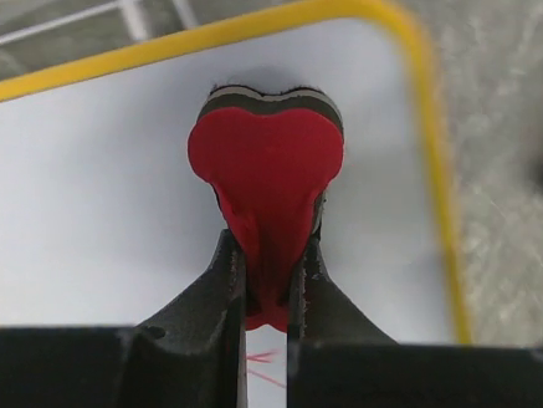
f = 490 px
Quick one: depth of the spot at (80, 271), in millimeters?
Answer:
188 mm
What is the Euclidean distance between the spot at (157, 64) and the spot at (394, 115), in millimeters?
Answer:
63 mm
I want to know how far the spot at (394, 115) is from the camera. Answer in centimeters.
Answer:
12.2 cm
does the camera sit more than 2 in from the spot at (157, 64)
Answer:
yes
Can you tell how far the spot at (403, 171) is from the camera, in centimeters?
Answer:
13.2 cm
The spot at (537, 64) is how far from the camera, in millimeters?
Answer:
358 mm
